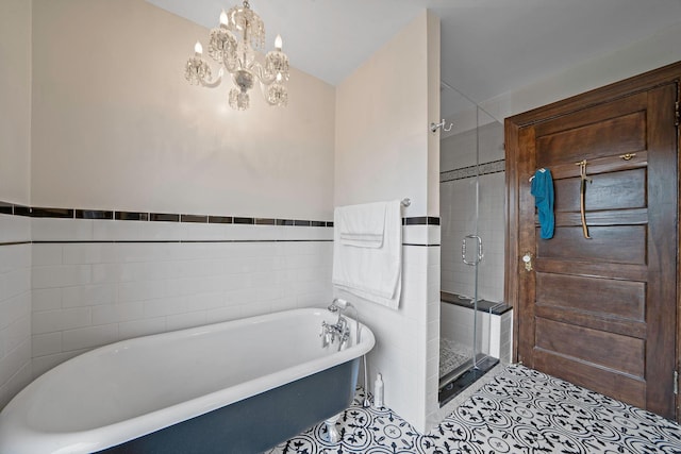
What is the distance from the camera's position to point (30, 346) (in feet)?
3.86

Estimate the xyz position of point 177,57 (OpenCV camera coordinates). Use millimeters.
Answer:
(-992, -1027, 1556)

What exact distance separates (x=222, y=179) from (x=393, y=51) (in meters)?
1.41

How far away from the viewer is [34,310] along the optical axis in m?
1.19

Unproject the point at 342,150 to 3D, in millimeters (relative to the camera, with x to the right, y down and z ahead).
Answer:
(14, -648, 2168)

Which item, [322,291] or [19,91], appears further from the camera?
[322,291]

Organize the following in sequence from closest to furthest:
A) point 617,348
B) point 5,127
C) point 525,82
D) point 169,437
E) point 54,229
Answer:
point 169,437 → point 5,127 → point 54,229 → point 617,348 → point 525,82

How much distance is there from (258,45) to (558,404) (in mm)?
2805

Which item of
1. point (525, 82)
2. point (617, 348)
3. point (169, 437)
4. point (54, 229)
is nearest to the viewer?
point (169, 437)

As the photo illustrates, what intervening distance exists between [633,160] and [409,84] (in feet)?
5.05

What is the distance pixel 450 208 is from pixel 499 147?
30.6 inches

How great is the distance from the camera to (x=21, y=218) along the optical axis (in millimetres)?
1104

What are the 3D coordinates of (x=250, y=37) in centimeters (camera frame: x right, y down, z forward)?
(-43, -90, 122)

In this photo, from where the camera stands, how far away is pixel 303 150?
2064mm

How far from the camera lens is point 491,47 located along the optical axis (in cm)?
181

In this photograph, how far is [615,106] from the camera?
5.75 feet

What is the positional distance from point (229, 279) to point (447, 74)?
235 centimetres

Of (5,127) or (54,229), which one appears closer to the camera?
(5,127)

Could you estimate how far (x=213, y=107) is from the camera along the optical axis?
5.42ft

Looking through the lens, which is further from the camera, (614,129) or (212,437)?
(614,129)

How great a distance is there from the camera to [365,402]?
5.47 ft

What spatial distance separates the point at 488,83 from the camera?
224 cm

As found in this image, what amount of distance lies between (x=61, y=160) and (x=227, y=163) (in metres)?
0.77
